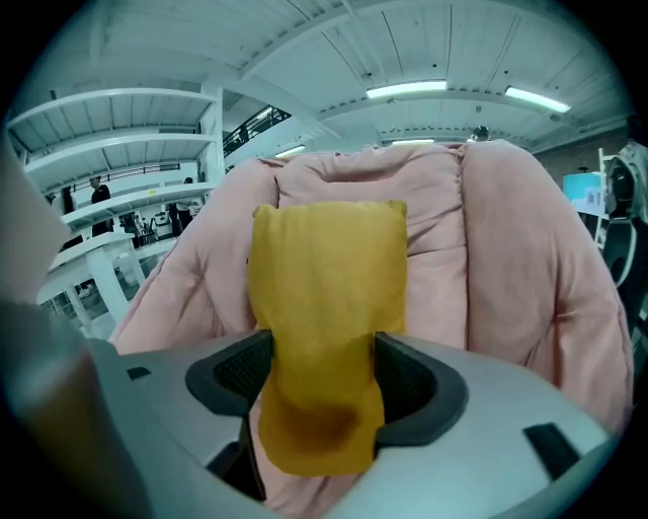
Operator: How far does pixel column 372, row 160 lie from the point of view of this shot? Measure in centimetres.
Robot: ~23.6 centimetres
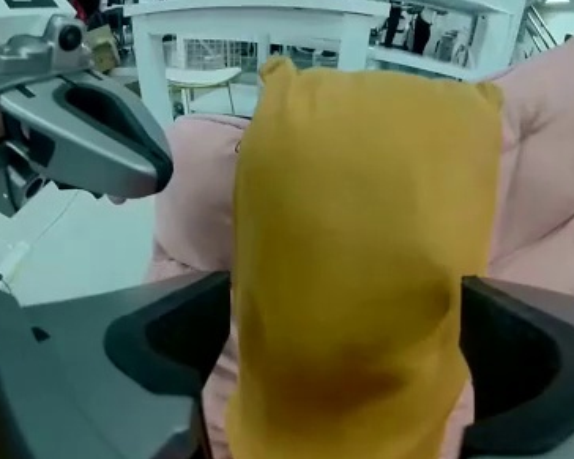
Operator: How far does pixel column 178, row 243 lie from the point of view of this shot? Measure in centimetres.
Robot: ~27.2 centimetres
